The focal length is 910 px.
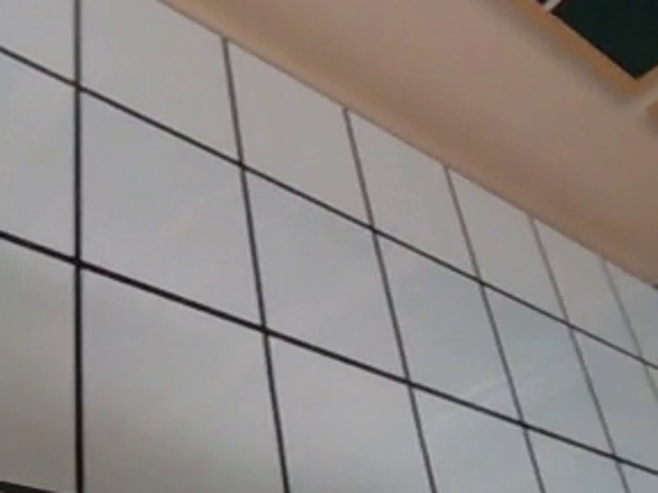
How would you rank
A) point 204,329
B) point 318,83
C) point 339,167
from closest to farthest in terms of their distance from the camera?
1. point 204,329
2. point 339,167
3. point 318,83

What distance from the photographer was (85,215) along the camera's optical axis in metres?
0.366

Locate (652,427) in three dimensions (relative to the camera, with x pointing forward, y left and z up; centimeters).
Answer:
(67.2, -22.3, -12.8)

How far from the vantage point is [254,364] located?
396 mm

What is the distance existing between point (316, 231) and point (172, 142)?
0.096 metres

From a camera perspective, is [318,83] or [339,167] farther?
[318,83]

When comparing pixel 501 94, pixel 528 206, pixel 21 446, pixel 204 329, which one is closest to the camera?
pixel 21 446

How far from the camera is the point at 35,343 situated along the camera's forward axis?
1.025 feet

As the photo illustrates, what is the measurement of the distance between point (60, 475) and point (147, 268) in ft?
0.362

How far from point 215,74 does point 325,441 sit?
21.5cm

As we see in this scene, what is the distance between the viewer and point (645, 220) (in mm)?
807

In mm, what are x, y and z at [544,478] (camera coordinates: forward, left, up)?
(527, -119, -130)

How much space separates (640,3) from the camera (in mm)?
617

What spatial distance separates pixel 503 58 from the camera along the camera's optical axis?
2.066 ft

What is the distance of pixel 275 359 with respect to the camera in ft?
1.335

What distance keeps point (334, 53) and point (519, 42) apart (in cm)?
12.2

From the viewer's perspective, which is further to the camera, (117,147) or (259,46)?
(259,46)

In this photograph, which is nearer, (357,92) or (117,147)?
(117,147)

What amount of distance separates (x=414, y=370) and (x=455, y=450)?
4.6cm

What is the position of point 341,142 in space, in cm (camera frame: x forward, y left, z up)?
(56.3, -0.6, 6.3)

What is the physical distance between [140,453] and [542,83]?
43.5cm

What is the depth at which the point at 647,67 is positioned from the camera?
663mm

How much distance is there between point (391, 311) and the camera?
0.501 metres
